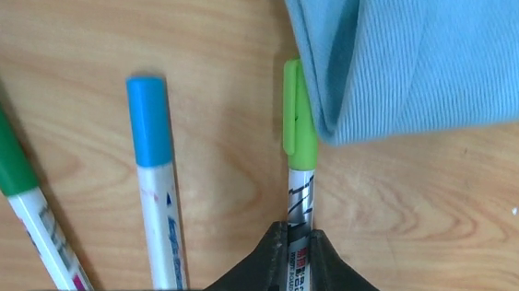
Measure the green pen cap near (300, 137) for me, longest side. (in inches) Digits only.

1.5

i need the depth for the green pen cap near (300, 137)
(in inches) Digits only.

5.0

